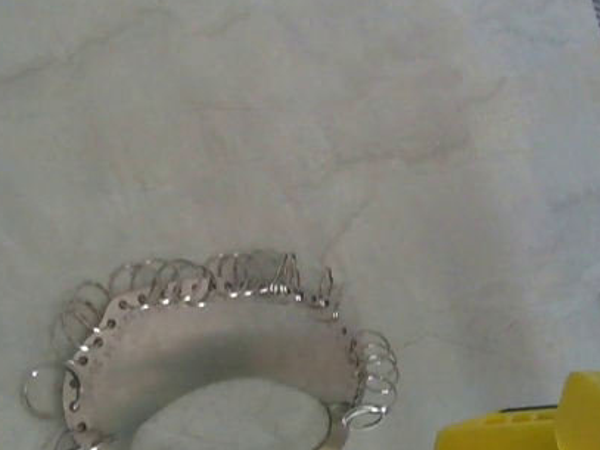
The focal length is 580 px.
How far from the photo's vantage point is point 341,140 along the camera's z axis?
376 mm

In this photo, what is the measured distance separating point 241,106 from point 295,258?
0.092 meters

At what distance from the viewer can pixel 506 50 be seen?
541mm

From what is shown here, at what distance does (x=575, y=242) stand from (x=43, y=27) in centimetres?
47.3

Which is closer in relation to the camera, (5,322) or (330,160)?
(5,322)

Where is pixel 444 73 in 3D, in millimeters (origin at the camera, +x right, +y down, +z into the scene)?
(116, -123, 468)

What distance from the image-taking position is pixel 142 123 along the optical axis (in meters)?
0.287

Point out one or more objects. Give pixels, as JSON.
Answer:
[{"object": "keyring", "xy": [232, 338]}]

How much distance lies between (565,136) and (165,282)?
1.483ft

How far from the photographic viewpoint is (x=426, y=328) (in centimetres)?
38.7

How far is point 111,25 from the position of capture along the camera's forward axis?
288 millimetres

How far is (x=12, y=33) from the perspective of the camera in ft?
0.835

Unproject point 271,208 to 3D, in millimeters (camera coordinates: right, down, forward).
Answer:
(-16, -9, 328)

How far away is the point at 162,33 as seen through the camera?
0.307 m

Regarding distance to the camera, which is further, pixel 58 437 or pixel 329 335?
pixel 329 335

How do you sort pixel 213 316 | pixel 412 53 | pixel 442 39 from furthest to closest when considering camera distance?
pixel 442 39, pixel 412 53, pixel 213 316

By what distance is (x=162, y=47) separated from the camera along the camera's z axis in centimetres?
30.5

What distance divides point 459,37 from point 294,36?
0.632ft
